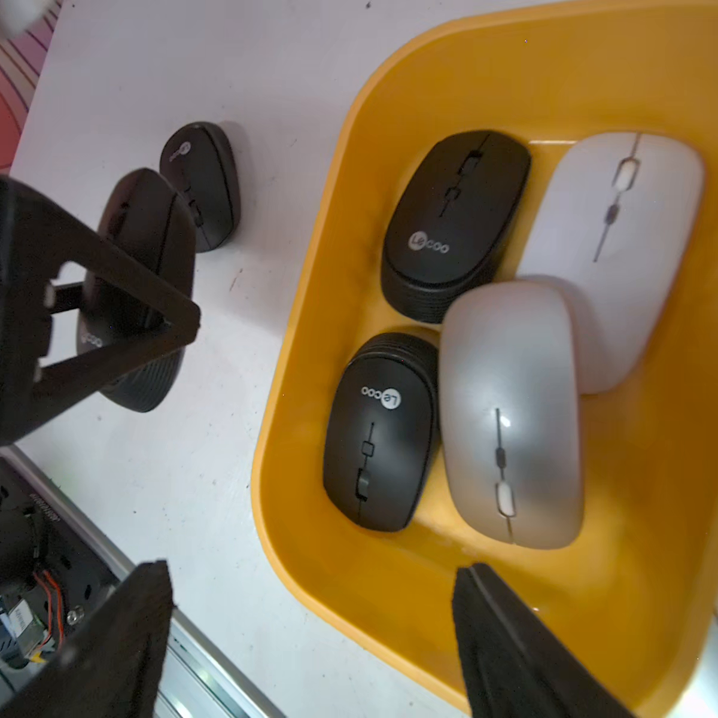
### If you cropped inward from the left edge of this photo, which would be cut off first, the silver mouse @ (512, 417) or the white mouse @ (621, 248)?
The silver mouse.

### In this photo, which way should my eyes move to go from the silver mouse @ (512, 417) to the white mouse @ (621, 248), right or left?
Right.

